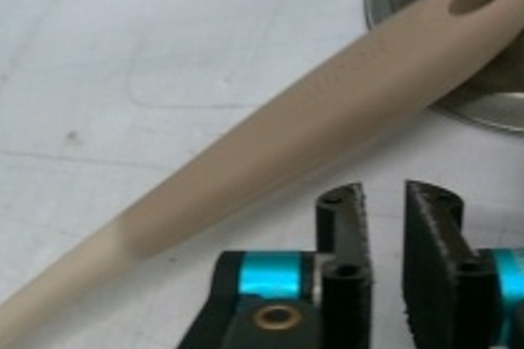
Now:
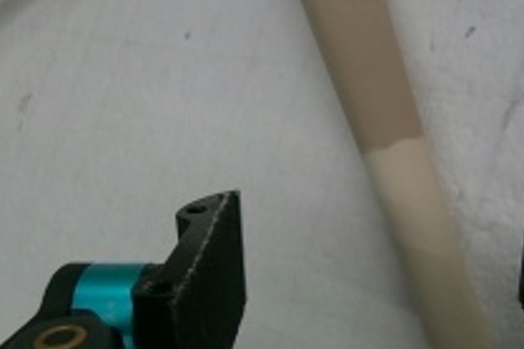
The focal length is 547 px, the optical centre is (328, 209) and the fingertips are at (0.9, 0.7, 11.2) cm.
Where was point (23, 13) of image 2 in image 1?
[125, 310]
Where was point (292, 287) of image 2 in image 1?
out of view
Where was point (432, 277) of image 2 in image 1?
out of view
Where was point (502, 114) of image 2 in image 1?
out of view
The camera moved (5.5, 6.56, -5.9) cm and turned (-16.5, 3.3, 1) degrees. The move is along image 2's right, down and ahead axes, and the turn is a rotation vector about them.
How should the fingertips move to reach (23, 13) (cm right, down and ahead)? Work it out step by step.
Same point in image 1: (125, 310)
Lens distortion: small
Without the rotation = (125, 310) rotated by (16.5, -3.3, -1) degrees = (91, 155)
Shift in y = 155 - 13 = 142 px
Pixels from centre = 155 - 209 = -54 px
Depth = (focal length * move down - pixels from centre * move ahead) / shift = (547 * 6.56 - (-54) * (-5.9)) / 142 = (3588.32 - 318.6) / 142 = 3269.72 / 142 = 23.0 cm
Right of the camera: about -13.0 cm
Down from the camera: about -8.3 cm
Offset = (right, down, depth) - fingertips = (-13.0, -8.3, 23.0) - (0.9, 0.7, 11.2) = (-13.9, -9.0, 11.8) cm
Would closing now pinch that exact spot? no
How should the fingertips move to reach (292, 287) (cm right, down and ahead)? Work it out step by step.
Same point in image 1: out of view, so can't triangulate
Depth by eye: about 14.4 cm
Right of the camera = (x - centre x) * depth / focal length = (292 - 328) * 14.4 / 547 = -0.9 cm
Down from the camera = (y - centre y) * depth / focal length = (287 - 209) * 14.4 / 547 = 2.1 cm
Offset = (right, down, depth) - fingertips = (-0.9, 2.1, 14.4) - (0.9, 0.7, 11.2) = (-1.8, 1.4, 3.2) cm
Would closing now pinch that exact spot? no
